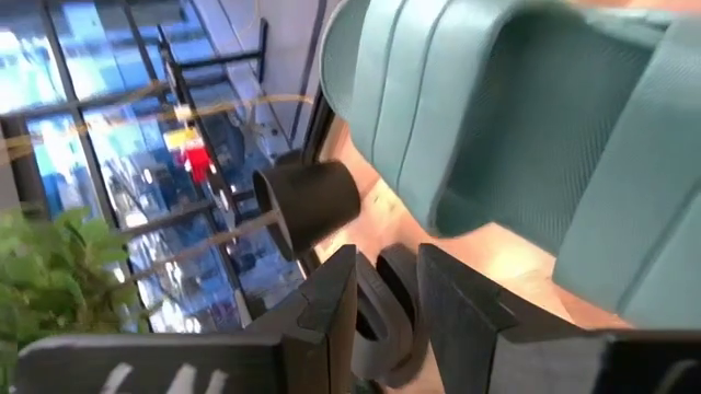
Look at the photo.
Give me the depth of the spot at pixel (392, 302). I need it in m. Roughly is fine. 0.31
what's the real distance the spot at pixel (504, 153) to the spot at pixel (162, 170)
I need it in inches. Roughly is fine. 167
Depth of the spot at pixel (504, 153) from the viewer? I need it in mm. 142
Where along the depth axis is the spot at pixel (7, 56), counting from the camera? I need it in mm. 3786
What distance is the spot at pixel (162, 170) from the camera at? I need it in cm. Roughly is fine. 378
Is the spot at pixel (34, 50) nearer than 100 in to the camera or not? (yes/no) no
